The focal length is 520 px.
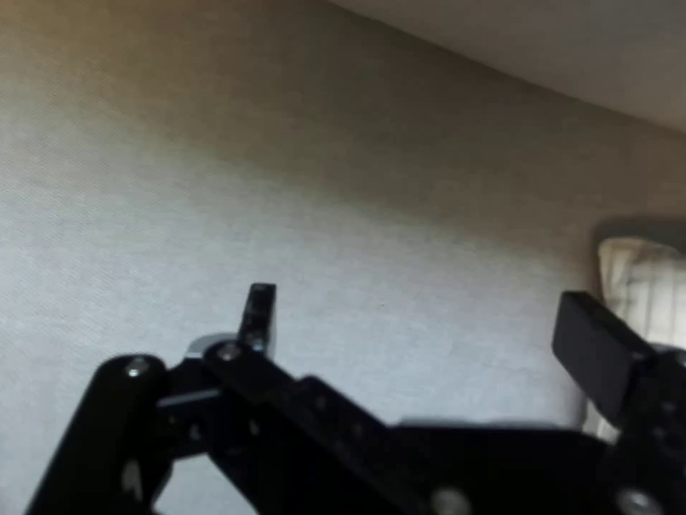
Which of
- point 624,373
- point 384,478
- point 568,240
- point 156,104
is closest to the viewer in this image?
point 384,478

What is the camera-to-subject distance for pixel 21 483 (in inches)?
16.48

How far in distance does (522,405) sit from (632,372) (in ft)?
1.062

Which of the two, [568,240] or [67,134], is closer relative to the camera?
[67,134]

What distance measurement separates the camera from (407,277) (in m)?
0.388

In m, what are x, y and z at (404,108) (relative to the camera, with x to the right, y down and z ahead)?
(0.041, -0.099, 0.353)

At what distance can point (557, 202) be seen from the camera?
0.380m

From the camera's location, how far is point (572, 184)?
0.377 m

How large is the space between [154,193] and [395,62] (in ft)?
0.604

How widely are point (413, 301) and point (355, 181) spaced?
0.100m

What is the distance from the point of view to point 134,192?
355mm

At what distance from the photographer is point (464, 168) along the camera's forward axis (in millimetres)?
368

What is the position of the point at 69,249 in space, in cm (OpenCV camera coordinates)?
(-19.6, -0.5, 36.3)

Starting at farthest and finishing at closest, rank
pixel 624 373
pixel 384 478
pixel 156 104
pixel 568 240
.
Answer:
pixel 568 240 > pixel 156 104 > pixel 624 373 > pixel 384 478

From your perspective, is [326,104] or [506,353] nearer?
[326,104]

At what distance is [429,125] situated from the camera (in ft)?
1.172

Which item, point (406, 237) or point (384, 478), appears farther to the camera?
point (406, 237)

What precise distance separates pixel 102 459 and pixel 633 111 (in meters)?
0.365

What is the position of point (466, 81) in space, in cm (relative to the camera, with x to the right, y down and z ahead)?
(8.0, -11.6, 35.1)

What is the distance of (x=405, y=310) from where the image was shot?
396 millimetres

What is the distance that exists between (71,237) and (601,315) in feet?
1.119

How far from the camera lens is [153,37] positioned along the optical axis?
1.075ft

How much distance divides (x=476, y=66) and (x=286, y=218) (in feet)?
0.527
